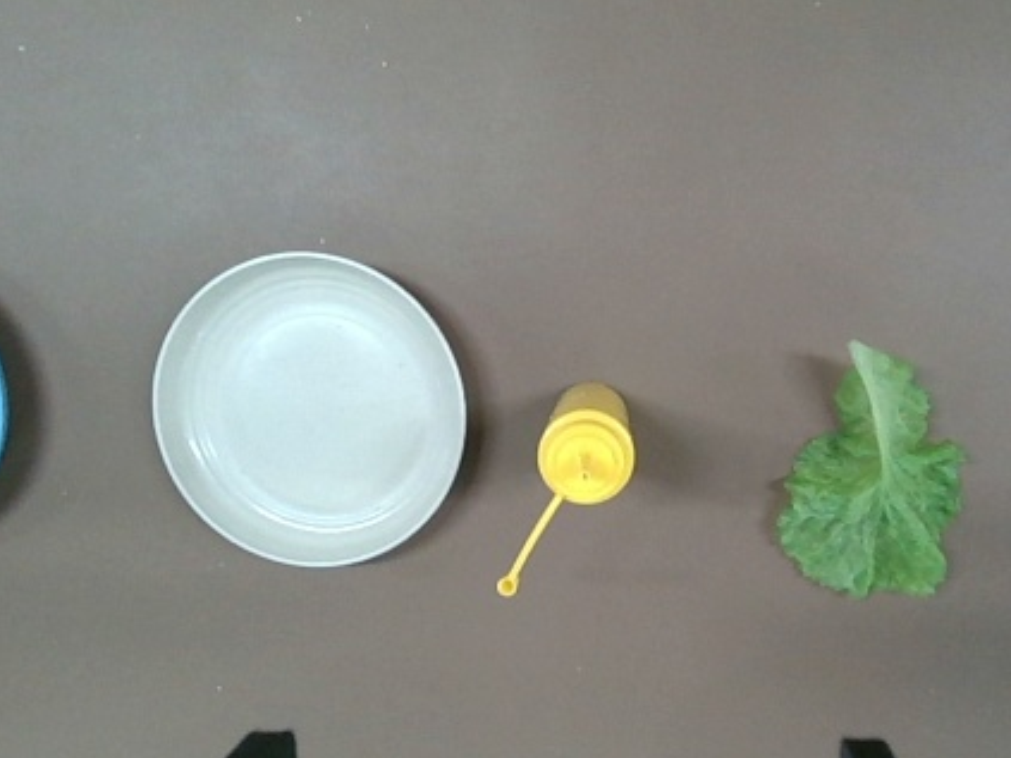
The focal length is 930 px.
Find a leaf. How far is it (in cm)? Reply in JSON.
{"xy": [873, 503], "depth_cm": 58.0}
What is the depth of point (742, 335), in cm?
58.8
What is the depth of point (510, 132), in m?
0.572
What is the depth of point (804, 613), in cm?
61.3
